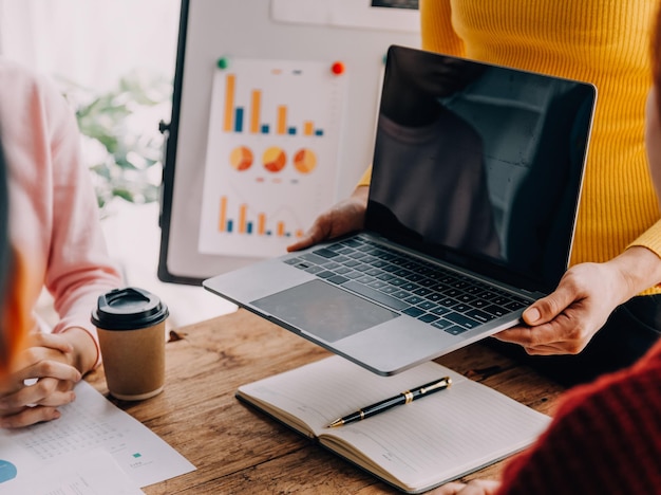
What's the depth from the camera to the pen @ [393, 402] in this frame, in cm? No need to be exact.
About 118cm.
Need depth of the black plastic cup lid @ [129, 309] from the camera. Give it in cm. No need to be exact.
About 118cm.
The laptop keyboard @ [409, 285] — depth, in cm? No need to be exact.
About 120cm.
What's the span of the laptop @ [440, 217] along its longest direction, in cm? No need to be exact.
About 35cm.
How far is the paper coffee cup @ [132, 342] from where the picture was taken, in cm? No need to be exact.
About 118cm.
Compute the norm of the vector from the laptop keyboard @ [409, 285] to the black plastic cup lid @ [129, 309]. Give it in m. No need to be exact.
About 0.27m.
